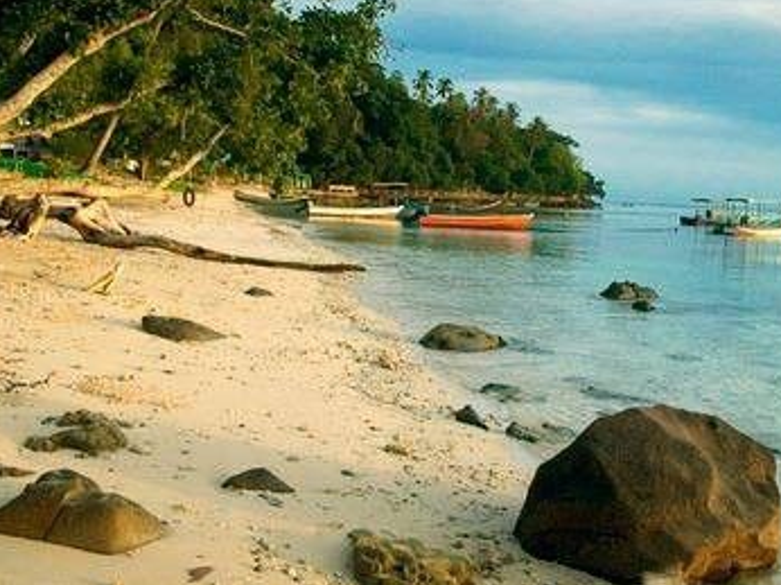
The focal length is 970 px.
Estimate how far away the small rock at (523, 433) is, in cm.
1105.5
